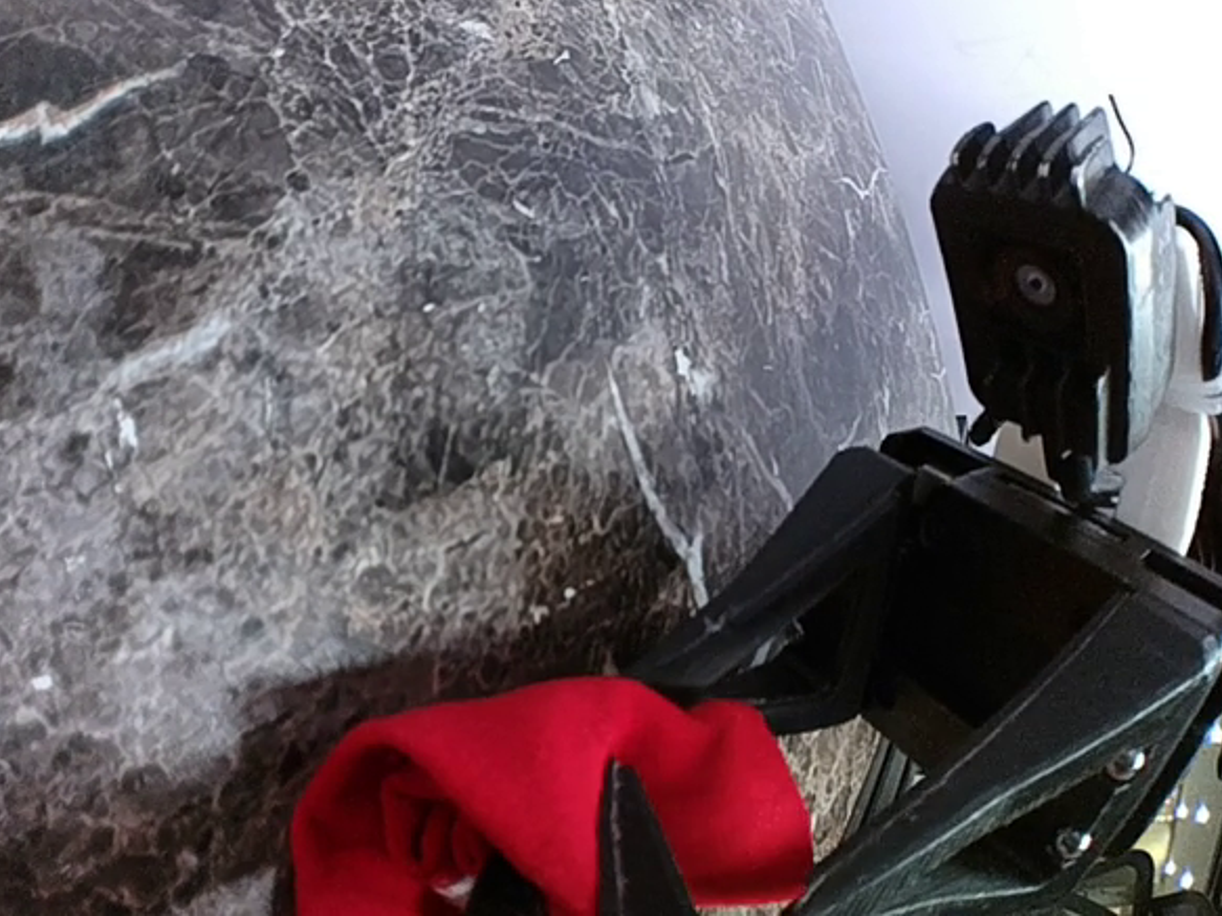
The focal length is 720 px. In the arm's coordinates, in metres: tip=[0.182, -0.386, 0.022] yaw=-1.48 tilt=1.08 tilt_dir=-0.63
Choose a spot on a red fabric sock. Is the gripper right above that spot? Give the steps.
Red fabric sock: pixel (365, 837)
Spot straight below the gripper: (496, 777)
Offset right in the image ≈ -0.027 m
Offset up in the image ≈ -0.005 m
Image right, in the arm's axes = (cos(yaw), sin(yaw)) = (cos(-1.48), sin(-1.48)) = (0.091, -0.996)
Image up, in the arm's axes = (-sin(yaw), cos(yaw)) = (0.996, 0.091)
Move = offset right · image right + offset up · image up = -0.027 · (0.091, -0.996) + (-0.005) · (0.996, 0.091) = (-0.007, 0.026) m
Goal = tip + move = (0.182, -0.386) + (-0.007, 0.026) = (0.175, -0.360) m
Distance to move = √((-0.007)² + 0.026²) = 0.027 m
Lined up (within 0.02 m)? 0.027 ≥ 0.02, so no
